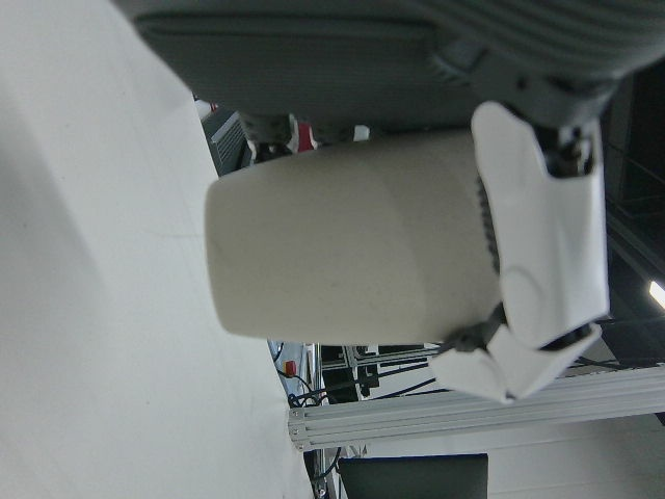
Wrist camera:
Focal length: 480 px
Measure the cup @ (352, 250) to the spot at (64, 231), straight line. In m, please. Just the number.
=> 0.226
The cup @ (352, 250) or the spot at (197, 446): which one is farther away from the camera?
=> spot at (197, 446)
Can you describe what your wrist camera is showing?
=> A smooth beige, cup-like object is close to the camera by dark and white gripper parts, over a white surface, with a metal frame, cables and a dark screen in the background.
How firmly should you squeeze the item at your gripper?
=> Gently, so it isn't crushed or dropped.
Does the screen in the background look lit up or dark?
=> Dark.
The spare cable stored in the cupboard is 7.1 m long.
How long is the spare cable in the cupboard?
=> The spare cable is 7.1 m long.
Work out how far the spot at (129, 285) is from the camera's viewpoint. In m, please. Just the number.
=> 0.335
